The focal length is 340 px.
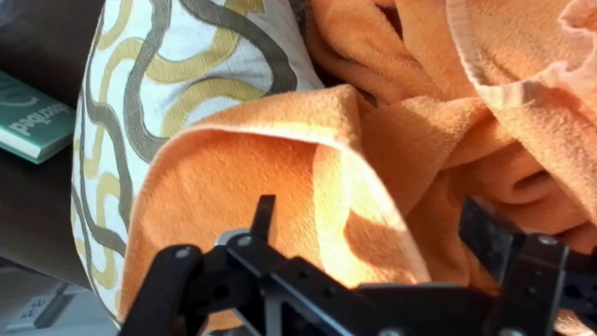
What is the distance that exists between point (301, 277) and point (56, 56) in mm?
627

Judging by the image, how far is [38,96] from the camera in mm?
536

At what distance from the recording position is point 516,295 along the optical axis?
0.270ft

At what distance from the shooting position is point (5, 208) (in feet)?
1.477

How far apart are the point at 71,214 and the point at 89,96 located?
0.577ft

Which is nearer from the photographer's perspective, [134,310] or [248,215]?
[134,310]

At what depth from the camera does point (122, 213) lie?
0.326 m

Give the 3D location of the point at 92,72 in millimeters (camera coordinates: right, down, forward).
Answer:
(-215, -100, 352)

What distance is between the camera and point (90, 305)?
90.4 centimetres

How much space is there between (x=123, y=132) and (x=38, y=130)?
0.257 meters

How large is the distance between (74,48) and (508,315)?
2.126ft

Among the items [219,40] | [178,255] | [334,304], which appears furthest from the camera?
[219,40]

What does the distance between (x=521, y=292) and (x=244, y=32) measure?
0.259 metres

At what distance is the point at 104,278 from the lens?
38.3 centimetres

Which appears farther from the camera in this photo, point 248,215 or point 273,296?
point 248,215

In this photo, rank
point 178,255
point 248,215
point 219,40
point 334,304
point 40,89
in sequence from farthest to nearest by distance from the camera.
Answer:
1. point 40,89
2. point 219,40
3. point 248,215
4. point 178,255
5. point 334,304

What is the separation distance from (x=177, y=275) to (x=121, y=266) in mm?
292

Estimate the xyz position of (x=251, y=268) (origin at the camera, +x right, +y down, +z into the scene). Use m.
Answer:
(-0.015, 0.029, 0.101)

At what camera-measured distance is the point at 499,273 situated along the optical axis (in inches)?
5.13

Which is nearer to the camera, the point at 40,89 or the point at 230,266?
the point at 230,266

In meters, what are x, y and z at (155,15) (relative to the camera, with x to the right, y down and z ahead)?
(-0.126, -0.133, 0.296)

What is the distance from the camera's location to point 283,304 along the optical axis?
94mm

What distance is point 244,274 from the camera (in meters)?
0.108
